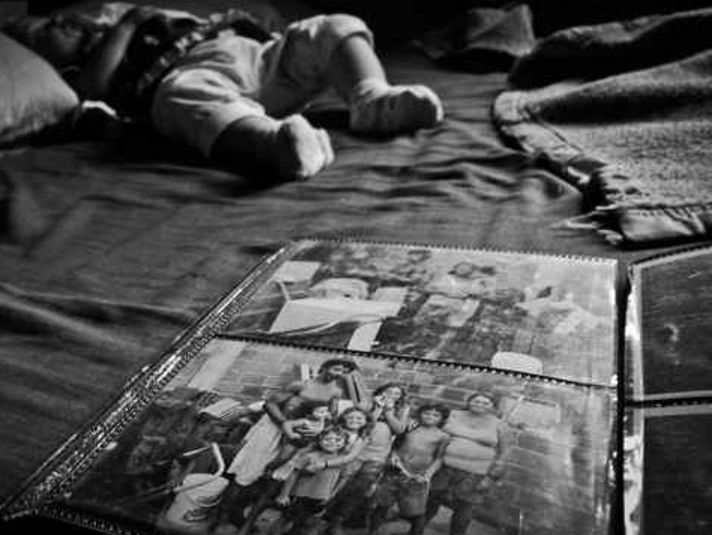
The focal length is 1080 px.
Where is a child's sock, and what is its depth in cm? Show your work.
Pixel: (392, 107)
Endpoints: (349, 105), (442, 108)
Apparent size = sqrt((442 - 349)^2 + (108 - 105)^2) = 93 px
True size: about 10.1 cm
Distance = focal length * true size / apparent size = 1080 * 10.1 / 93 = 117.3 cm
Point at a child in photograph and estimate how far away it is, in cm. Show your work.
Pixel: (230, 81)
Endpoints: (2, 27), (440, 114)
Apparent size = sqrt((440 - 2)^2 + (114 - 27)^2) = 447 px
True size: about 53.9 cm
Distance = focal length * true size / apparent size = 1080 * 53.9 / 447 = 130.2 cm
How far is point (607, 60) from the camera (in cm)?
122.5
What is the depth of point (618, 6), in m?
1.373
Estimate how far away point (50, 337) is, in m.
0.827
